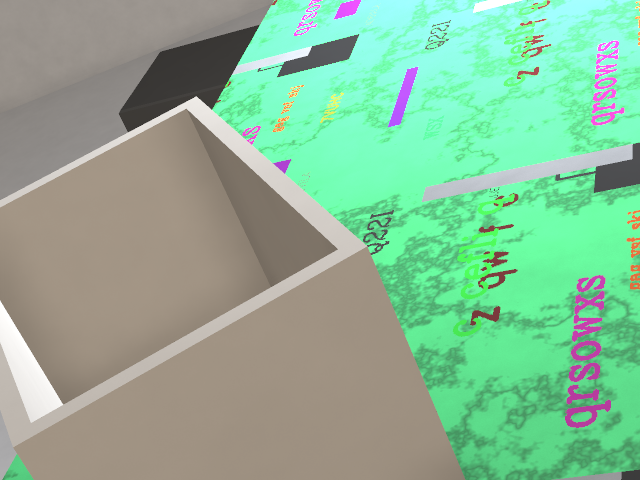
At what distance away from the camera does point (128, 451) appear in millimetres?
647

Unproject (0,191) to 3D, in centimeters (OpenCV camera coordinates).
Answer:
(-91.5, -13.9, 370.5)

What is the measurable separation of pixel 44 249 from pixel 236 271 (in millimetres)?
145

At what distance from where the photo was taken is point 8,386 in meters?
0.672

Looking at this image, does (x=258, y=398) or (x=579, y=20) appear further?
(x=579, y=20)

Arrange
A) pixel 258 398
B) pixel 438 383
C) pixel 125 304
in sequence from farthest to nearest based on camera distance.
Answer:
pixel 125 304, pixel 438 383, pixel 258 398

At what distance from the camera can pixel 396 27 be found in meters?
1.347

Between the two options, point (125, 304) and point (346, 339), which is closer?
point (346, 339)

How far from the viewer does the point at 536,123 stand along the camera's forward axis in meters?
1.064

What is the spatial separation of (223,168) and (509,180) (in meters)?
0.243

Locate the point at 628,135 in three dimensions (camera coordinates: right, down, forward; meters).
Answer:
(0.237, -0.080, 0.994)

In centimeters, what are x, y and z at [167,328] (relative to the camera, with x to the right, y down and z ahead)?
(-11.3, 6.6, 95.8)

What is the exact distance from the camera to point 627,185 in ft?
3.071

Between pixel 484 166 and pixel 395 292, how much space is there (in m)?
0.162

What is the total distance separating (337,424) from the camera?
68.9 centimetres

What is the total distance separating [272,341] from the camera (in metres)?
0.655

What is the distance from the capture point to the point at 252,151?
803 millimetres

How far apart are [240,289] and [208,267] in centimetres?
3.3

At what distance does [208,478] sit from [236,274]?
309 mm

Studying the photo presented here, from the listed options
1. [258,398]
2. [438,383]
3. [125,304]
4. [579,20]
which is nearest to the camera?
[258,398]

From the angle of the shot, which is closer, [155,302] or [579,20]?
[155,302]

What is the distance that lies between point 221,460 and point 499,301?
0.278m

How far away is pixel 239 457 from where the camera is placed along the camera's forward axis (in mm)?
673
